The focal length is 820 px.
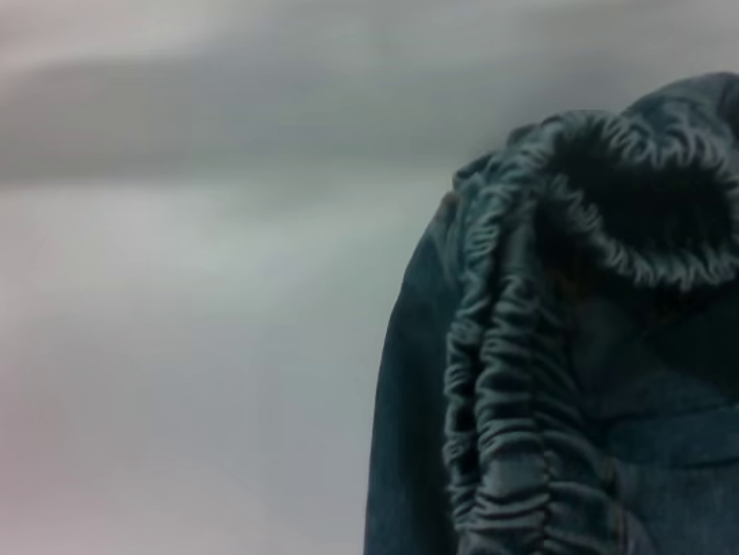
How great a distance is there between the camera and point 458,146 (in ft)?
1.030

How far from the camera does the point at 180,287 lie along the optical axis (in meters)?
0.309

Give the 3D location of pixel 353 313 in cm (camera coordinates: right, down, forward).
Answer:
(-0.6, 1.3, 29.5)

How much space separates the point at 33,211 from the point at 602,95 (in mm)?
229

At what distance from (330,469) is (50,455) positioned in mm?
101

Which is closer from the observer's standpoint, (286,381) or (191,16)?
(286,381)

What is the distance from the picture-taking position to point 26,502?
11.33 inches

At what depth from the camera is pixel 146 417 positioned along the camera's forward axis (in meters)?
0.293

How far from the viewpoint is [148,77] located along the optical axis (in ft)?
1.144

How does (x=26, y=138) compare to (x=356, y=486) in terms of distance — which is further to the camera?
(x=26, y=138)

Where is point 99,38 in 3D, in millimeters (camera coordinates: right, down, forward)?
(-119, -106, 364)

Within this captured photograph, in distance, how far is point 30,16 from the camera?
37.2 centimetres

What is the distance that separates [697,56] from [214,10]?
201 millimetres

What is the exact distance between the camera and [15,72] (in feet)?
1.182

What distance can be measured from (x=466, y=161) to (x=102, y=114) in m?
0.154

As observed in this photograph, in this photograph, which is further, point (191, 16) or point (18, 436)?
point (191, 16)

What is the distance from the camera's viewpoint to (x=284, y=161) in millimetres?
323

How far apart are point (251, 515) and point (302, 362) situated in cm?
5.4

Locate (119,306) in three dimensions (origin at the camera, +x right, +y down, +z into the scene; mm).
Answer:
(-94, 11, 310)

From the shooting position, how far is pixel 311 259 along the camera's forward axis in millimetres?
306

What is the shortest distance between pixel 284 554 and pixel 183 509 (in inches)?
1.52
